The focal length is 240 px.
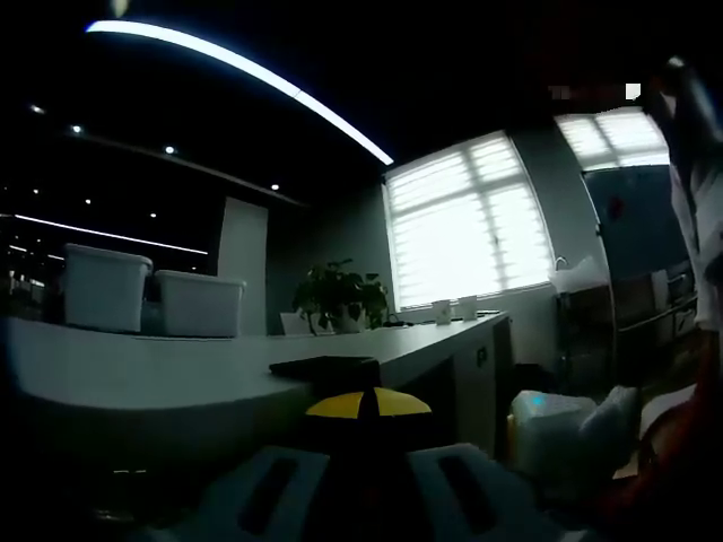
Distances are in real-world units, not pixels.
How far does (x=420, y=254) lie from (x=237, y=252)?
237.6cm

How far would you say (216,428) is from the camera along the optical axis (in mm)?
61

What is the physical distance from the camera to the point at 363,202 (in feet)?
10.636

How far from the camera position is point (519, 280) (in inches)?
75.14

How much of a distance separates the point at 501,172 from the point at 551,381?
2.157 meters

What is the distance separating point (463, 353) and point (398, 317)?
2.356m

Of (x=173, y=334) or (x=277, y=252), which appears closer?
(x=173, y=334)

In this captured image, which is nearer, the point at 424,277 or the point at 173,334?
the point at 173,334

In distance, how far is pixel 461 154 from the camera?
2.437 metres

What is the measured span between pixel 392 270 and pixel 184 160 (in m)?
2.991

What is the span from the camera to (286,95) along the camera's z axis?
1548 mm

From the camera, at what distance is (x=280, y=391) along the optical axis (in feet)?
0.294

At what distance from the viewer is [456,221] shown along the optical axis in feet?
7.830

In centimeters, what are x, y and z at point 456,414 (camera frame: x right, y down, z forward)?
(11.6, 18.4, 26.2)

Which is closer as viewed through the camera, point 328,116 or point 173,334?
point 173,334

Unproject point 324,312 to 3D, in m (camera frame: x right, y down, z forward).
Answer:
(-0.194, 0.158, 1.029)

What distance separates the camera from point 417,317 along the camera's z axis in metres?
2.491

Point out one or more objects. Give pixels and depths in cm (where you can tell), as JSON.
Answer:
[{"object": "potted plant", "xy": [339, 296], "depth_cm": 99.8}, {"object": "desk", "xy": [136, 378]}]
